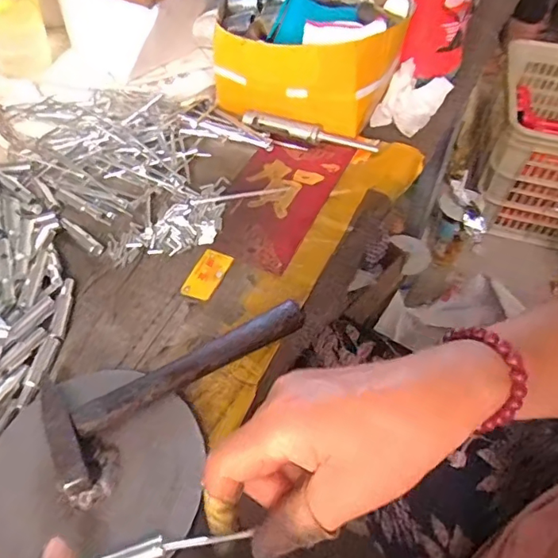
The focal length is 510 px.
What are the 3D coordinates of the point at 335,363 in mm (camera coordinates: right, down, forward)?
(48, 72, 455)

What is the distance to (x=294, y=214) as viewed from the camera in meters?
0.428

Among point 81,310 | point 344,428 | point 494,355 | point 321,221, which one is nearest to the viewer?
point 344,428

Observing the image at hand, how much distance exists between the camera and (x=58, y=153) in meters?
0.469

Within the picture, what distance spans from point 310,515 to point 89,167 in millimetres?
358

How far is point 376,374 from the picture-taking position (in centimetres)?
28.3

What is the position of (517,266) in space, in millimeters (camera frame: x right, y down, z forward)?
(544, -31, 1205)

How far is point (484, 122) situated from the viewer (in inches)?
47.73

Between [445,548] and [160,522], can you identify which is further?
[445,548]

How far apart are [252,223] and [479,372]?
214 millimetres

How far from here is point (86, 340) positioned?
0.361 metres

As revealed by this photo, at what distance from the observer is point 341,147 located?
1.562 feet

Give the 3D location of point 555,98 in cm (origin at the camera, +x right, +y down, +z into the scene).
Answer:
(66.5, -43.6, 124.9)

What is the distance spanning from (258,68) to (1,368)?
32.1 centimetres

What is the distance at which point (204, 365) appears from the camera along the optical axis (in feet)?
1.077

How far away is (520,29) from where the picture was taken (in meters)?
1.412

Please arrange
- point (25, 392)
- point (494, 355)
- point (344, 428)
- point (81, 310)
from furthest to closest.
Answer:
1. point (81, 310)
2. point (25, 392)
3. point (494, 355)
4. point (344, 428)

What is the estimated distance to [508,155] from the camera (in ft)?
3.390

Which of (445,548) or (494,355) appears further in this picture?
(445,548)

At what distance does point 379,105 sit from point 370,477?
14.31 inches

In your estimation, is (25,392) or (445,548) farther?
(445,548)

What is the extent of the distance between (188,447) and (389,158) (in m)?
0.311

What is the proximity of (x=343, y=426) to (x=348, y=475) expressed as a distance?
0.076ft
